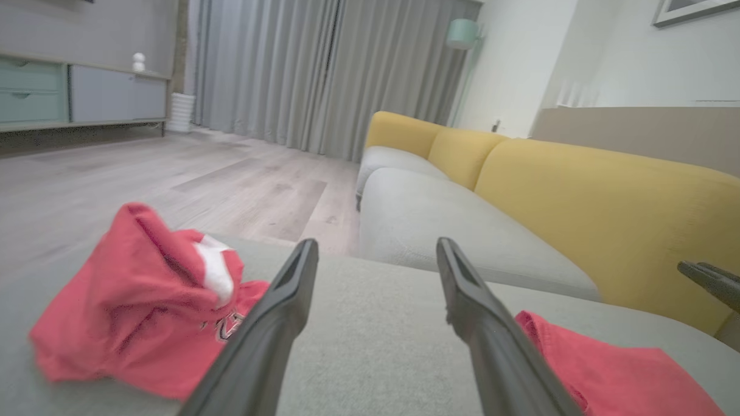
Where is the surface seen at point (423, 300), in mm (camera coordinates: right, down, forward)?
(68, 117, 369)

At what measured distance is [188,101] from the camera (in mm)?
2801

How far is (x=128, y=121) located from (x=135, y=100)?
163 millimetres

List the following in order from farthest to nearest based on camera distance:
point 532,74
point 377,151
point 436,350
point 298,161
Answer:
point 298,161, point 377,151, point 532,74, point 436,350

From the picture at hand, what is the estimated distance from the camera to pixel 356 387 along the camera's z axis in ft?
0.741

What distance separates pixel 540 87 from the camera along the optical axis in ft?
5.963

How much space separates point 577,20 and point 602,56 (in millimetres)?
260

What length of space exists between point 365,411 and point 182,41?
3.431 meters

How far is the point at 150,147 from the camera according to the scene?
7.035 feet

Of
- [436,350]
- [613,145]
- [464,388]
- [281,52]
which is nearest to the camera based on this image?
[464,388]

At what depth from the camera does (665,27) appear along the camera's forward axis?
133.8 centimetres

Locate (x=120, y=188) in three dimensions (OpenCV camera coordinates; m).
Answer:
(-1.155, -0.089, 1.371)

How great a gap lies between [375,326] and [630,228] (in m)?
0.777

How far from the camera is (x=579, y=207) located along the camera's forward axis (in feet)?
2.953

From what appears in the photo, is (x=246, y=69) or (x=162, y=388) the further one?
(x=246, y=69)

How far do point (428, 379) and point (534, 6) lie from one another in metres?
2.698

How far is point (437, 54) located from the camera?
3.428 m

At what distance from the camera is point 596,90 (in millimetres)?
1700

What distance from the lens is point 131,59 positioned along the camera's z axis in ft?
7.925

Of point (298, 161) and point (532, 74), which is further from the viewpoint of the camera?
point (298, 161)

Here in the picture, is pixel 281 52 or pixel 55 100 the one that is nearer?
pixel 55 100

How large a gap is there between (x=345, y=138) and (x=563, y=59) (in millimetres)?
2382

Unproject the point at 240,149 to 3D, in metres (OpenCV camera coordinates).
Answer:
(-1.208, -0.548, 2.829)
